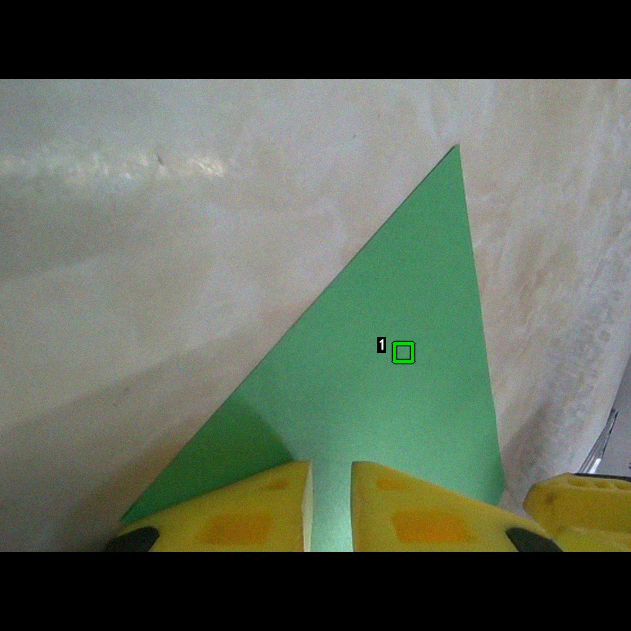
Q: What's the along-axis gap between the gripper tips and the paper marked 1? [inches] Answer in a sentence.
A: Projected onto the approach axis, the distance from the fingertips to the paper marked 1 comes to 1.1 in.
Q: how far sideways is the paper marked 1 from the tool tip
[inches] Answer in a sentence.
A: The off-center distance of the paper marked 1 from the gripper centerline is 0.7 in to the right.
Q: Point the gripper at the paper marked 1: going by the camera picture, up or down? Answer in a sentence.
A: Seen from the hand camera, aiming at the paper marked 1 calls for a shift up.
